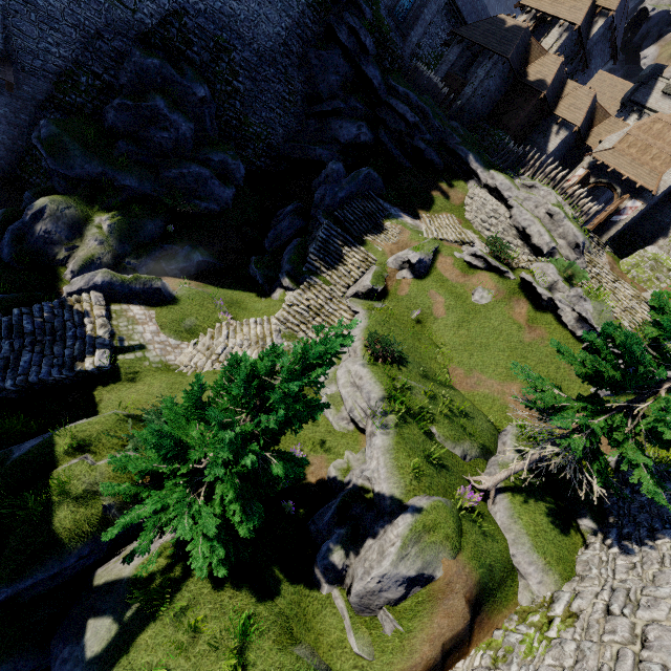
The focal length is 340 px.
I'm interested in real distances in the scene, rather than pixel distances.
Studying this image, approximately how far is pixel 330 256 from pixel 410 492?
1446 cm

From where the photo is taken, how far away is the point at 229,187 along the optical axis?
21781 mm

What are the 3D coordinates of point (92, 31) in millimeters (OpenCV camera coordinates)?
(-12604, -15761, 17422)

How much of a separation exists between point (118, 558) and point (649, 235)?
4036 cm

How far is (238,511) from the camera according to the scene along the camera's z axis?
22.9 ft

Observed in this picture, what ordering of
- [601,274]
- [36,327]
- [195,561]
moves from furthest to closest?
[601,274], [36,327], [195,561]

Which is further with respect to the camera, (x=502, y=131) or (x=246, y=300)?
(x=502, y=131)

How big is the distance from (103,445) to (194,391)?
16.5ft

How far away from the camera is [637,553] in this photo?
28.1 ft

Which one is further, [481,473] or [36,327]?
[36,327]

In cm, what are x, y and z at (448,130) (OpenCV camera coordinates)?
(903, -1643, 2689)

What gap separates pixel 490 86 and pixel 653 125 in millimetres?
12899

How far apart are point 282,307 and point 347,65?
18917 mm

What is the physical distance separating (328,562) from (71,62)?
26.2 meters

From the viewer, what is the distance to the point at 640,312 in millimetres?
21703

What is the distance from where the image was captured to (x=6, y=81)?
15148mm

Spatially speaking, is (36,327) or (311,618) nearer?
(311,618)

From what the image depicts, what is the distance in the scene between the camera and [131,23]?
17.9 metres

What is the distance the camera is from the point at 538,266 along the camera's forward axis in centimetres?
1958

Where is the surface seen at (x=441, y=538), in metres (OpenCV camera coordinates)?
(2.56, 4.89, 8.09)

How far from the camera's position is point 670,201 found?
89.2ft

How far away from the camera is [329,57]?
2314 centimetres

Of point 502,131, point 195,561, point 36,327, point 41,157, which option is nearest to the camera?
point 195,561
